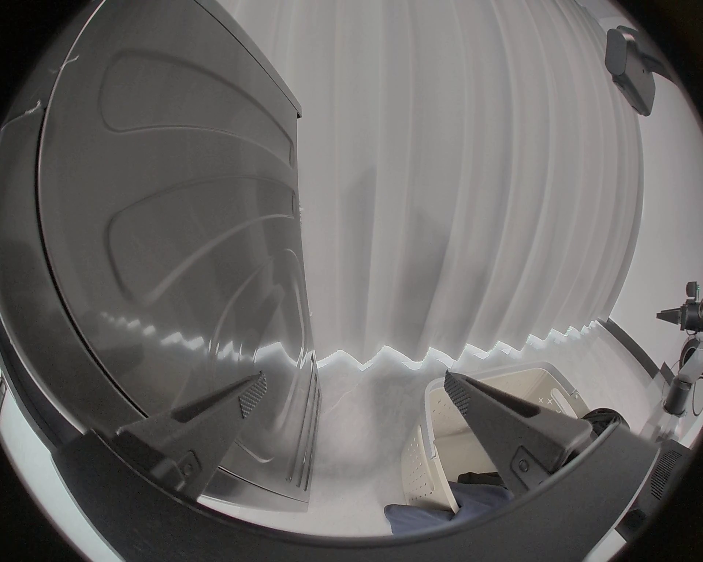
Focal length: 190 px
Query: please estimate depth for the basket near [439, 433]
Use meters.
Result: Approx. 0.444 meters
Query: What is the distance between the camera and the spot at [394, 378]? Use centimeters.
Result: Approx. 70.8 centimeters
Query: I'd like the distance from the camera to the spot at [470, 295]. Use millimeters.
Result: Approx. 628 millimeters
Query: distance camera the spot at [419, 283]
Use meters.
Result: Approx. 0.636 meters
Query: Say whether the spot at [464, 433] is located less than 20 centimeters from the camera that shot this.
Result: No
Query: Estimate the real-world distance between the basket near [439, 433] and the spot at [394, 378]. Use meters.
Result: Approx. 0.286 meters
